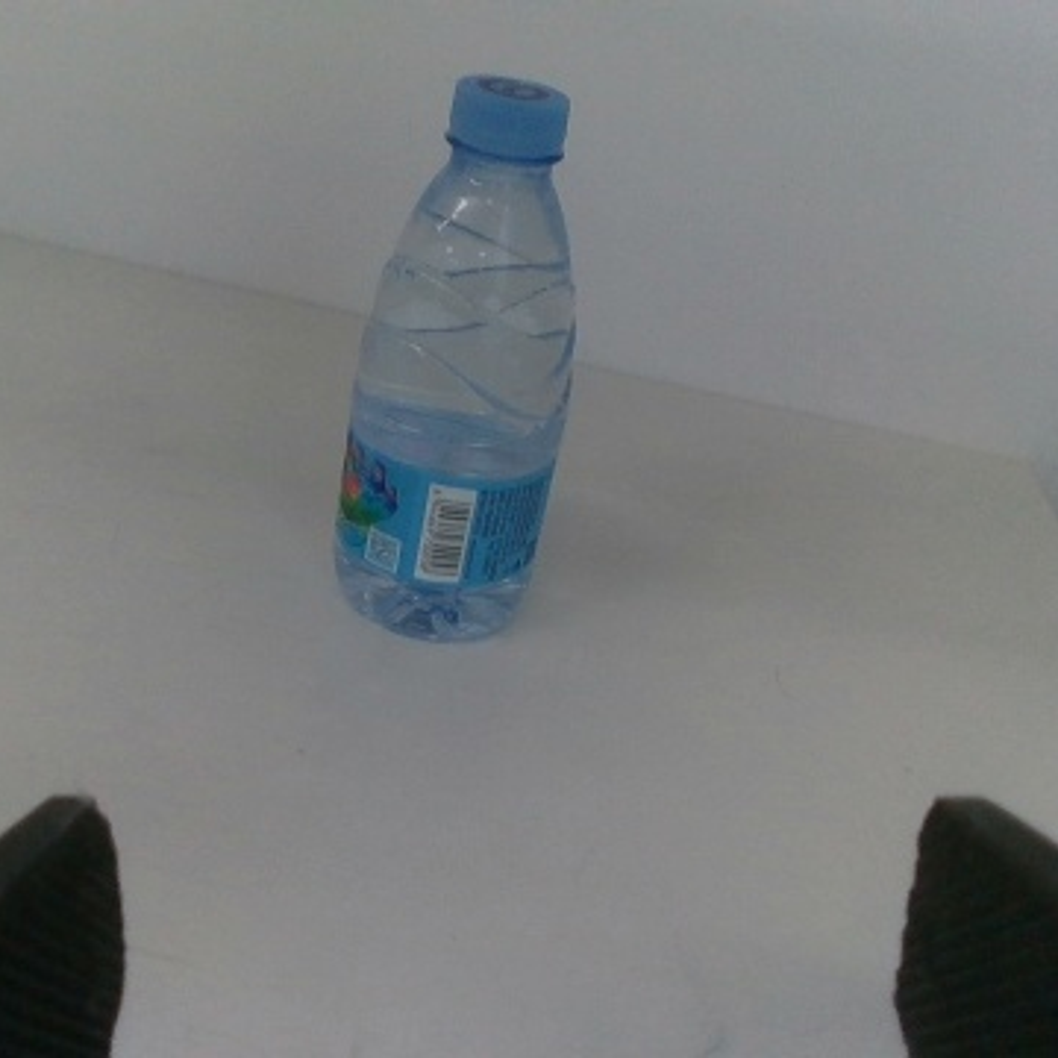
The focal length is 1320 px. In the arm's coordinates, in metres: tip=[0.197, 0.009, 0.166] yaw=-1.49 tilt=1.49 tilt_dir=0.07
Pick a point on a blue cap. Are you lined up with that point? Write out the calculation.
Blue cap: at (506, 113)
Where the gripper would land, going straight down: below the image
Gap right in the image ≈ 0.002 m
Gap up in the image ≈ 0.270 m
Image right, in the arm's axes = (cos(yaw), sin(yaw)) = (cos(-1.49), sin(-1.49)) = (0.081, -0.997)
Image up, in the arm's axes = (-sin(yaw), cos(yaw)) = (0.997, 0.081)
Move = gap right × image right + gap up × image up = 0.002 × (0.081, -0.997) + 0.270 × (0.997, 0.081) = (0.269, 0.020) m
Goal = tip + move = (0.197, 0.009) + (0.269, 0.020) = (0.466, 0.029) m
Distance to move = √(0.269² + 0.020²) = 0.270 m
Lined up (within 0.02 m)? 0.270 ≥ 0.02, so no
